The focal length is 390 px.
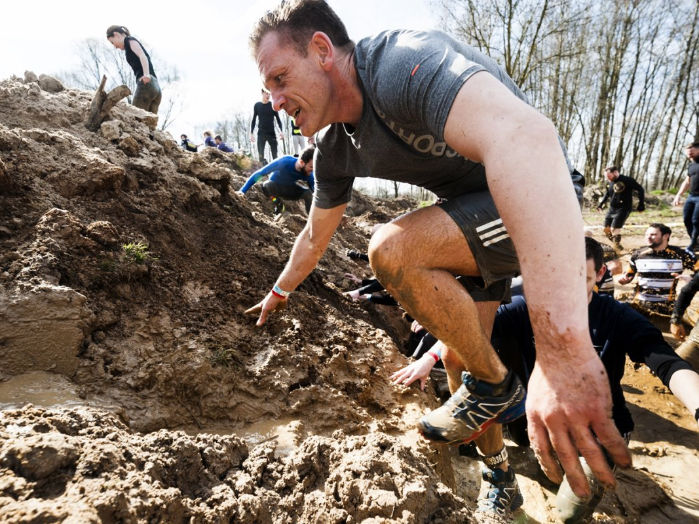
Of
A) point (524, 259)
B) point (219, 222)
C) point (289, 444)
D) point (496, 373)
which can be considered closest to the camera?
point (524, 259)

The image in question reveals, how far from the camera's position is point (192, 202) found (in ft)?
12.1

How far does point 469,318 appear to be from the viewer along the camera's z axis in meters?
1.45

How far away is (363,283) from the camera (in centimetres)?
435

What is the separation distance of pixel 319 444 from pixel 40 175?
2879 mm

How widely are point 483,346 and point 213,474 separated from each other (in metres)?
1.06

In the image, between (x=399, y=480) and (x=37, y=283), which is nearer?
(x=399, y=480)

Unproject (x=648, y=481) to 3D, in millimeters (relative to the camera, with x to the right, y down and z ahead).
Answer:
(2211, 1623, 2921)

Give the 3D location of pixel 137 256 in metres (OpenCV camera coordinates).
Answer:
(-1.44, -0.04, 2.67)

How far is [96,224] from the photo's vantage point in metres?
2.64

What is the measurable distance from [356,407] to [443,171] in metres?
1.63

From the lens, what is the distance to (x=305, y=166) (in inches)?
241

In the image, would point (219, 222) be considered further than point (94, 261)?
Yes

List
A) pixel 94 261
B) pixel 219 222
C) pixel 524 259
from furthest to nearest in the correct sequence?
pixel 219 222, pixel 94 261, pixel 524 259

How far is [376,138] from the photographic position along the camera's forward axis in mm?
1571

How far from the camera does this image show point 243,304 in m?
2.94

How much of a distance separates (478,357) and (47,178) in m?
3.21

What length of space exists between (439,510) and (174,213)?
304 centimetres

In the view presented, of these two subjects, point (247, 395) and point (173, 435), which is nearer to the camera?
point (173, 435)

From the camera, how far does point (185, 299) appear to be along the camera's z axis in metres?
2.75

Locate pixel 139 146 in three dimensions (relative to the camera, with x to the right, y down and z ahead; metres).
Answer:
(-2.08, -1.14, 3.87)

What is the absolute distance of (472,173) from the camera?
165 centimetres

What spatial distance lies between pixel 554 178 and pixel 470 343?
0.71m
